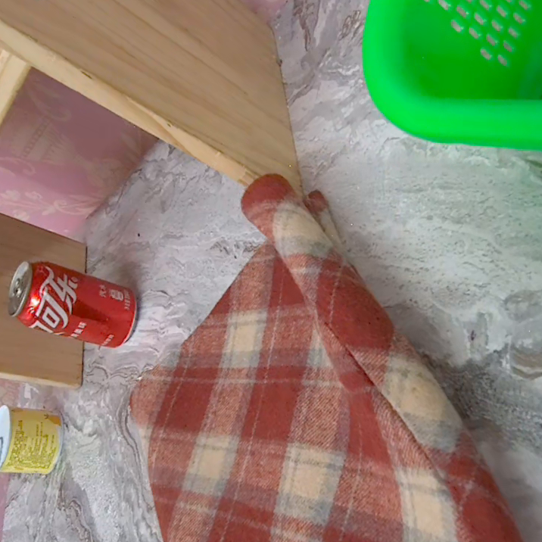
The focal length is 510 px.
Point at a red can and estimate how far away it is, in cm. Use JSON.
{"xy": [63, 301], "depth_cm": 50.2}
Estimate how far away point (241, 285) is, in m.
0.42
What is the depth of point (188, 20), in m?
0.38
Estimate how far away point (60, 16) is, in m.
0.28
